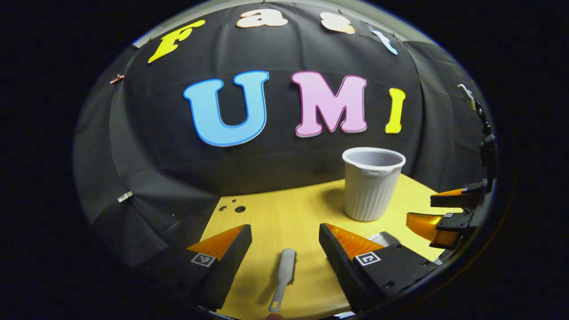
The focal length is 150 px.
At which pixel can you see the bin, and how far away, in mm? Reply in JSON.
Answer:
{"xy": [372, 184], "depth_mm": 367}

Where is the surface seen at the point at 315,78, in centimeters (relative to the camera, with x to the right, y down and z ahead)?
(12.5, -38.0, 46.7)

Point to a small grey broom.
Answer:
(282,276)

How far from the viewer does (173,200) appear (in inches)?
20.03

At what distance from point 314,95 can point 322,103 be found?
1.96 inches

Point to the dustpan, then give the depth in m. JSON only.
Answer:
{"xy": [385, 238], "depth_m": 0.316}

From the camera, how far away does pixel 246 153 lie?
568 millimetres

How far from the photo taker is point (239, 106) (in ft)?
1.535

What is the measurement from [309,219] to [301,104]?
511 mm

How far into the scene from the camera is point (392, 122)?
605mm

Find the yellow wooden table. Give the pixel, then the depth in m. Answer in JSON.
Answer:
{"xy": [275, 213], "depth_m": 0.565}

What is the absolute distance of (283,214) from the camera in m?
0.557

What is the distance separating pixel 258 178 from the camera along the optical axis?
2.097 feet

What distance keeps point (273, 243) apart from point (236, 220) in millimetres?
209

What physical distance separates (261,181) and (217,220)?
0.293m

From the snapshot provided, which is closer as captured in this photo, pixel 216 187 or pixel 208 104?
pixel 208 104

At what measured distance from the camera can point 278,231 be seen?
0.457 metres

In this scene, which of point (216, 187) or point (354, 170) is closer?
point (354, 170)

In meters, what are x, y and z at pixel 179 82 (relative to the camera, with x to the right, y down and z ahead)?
(-0.406, -0.354, 0.352)

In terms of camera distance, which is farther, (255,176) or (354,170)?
(255,176)

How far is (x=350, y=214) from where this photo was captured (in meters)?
0.466
